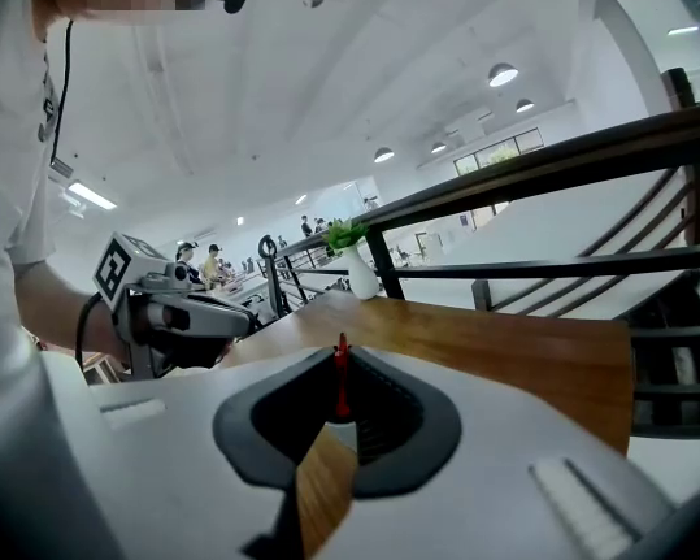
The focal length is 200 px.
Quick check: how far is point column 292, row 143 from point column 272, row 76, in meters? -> Around 2.36 metres.
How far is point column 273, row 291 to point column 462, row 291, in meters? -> Approximately 1.94 metres.
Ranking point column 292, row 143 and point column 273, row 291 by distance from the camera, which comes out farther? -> Point column 292, row 143 is the farther one.
